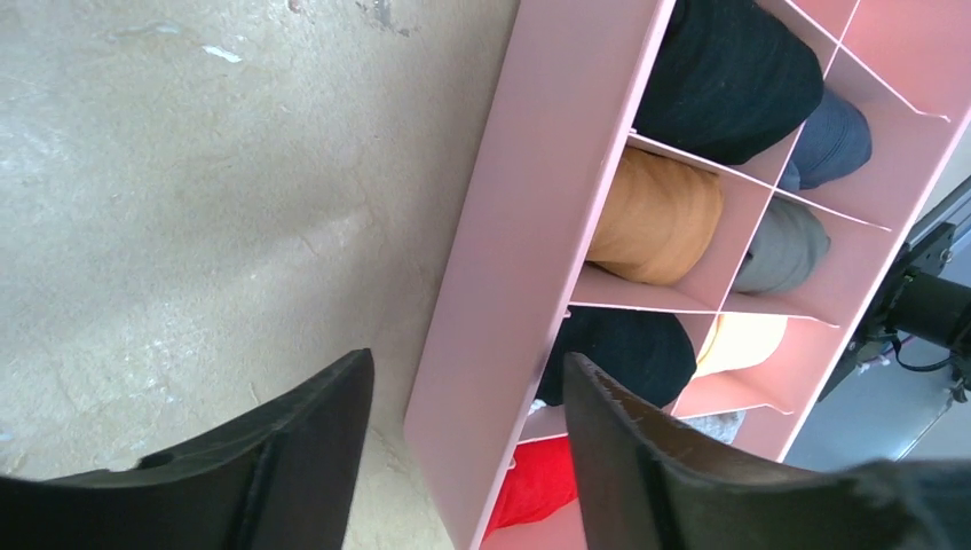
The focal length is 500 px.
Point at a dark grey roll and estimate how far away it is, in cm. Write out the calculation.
Pixel: (790, 241)
Edges: (767, 292), (807, 208)
Span in pixels = sqrt((807 - 767)^2 + (292 - 208)^2) = 93 px
True span ≈ 5.0 cm
Depth = focal length * true span / span in pixels = 500 * 5.0 / 93 = 26.9 cm
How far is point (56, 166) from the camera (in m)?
0.14
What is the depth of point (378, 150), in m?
0.19
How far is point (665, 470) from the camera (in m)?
0.07
